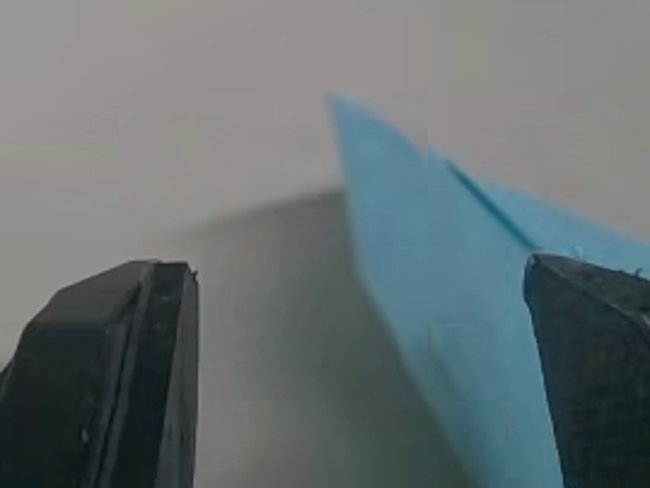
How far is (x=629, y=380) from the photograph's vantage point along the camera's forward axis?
7.7cm

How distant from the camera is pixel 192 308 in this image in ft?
0.302

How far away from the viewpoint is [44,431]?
64 mm

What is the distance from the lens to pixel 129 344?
7.3 centimetres

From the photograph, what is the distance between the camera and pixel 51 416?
0.214ft

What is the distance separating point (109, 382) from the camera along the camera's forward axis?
6.8 cm

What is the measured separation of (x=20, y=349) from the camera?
0.072 metres

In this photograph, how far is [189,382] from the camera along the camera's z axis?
88mm
